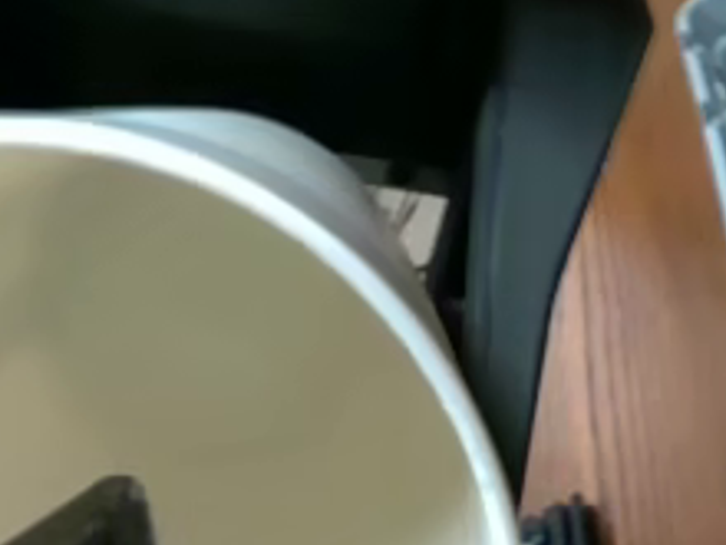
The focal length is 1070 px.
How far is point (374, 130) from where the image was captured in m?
0.159

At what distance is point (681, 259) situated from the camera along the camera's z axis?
759 millimetres

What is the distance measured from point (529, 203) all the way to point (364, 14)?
40 millimetres

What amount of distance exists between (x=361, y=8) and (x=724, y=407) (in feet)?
1.839

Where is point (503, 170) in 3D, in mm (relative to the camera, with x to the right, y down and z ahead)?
(17, -12, 125)

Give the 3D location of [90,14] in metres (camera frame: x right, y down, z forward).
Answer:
(-0.037, -0.036, 0.152)

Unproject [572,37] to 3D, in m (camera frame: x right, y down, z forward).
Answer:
(0.026, -0.029, 0.130)

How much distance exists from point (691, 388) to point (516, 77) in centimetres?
58.9

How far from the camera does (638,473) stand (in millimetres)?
663

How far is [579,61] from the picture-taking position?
0.130 metres

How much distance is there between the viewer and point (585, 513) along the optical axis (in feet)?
2.174

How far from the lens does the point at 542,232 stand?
0.123 m

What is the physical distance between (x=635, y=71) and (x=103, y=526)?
0.266 feet

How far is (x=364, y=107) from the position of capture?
15.6cm

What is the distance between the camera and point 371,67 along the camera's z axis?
0.152 metres

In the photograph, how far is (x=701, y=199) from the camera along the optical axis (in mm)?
784
